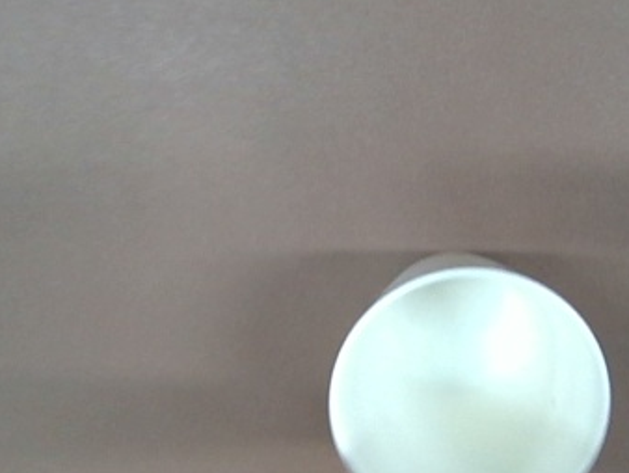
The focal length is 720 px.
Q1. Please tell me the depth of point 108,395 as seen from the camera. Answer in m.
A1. 0.298 m

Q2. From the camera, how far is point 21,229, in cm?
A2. 29.1 cm

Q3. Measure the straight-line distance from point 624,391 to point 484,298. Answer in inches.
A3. 2.7 in

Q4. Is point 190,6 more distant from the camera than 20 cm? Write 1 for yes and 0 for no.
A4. 1

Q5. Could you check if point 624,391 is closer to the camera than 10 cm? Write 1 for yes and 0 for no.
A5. 0

